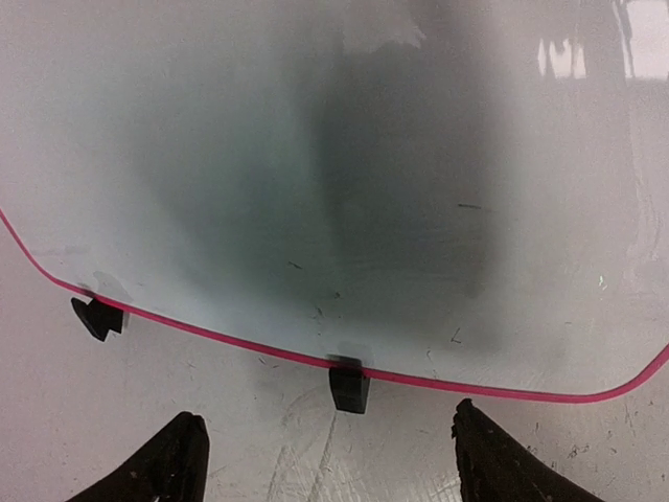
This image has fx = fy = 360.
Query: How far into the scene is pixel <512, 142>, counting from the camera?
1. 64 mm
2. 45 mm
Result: 1. 64 mm
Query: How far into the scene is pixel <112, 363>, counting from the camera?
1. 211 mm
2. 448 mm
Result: 1. 211 mm
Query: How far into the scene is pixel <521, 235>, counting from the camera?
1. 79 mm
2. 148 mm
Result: 1. 79 mm
